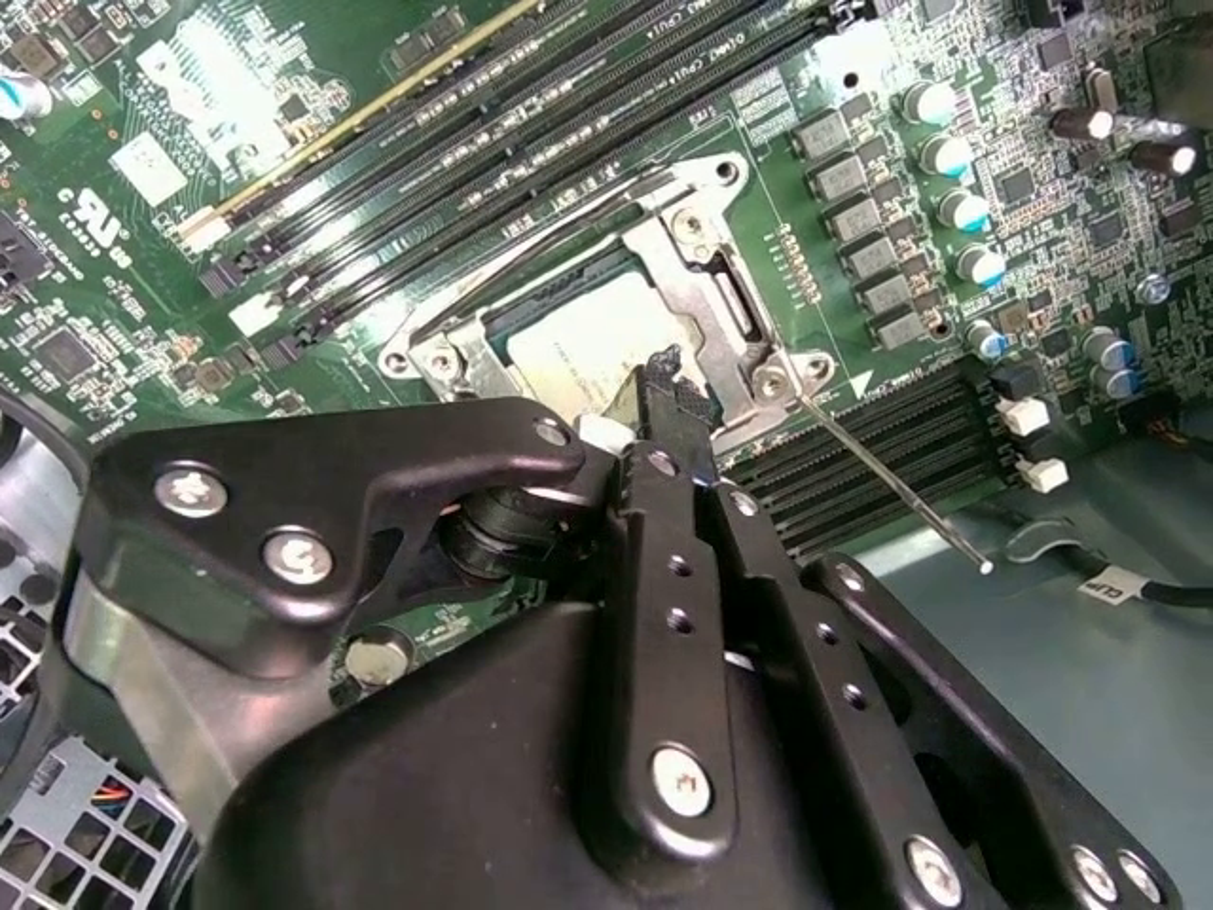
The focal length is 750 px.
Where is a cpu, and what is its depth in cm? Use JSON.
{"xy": [579, 342], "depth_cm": 18.4}
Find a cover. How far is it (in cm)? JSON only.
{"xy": [730, 306], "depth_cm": 18.2}
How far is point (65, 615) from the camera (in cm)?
7.8
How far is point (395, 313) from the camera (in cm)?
18.7
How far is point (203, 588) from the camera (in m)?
0.069
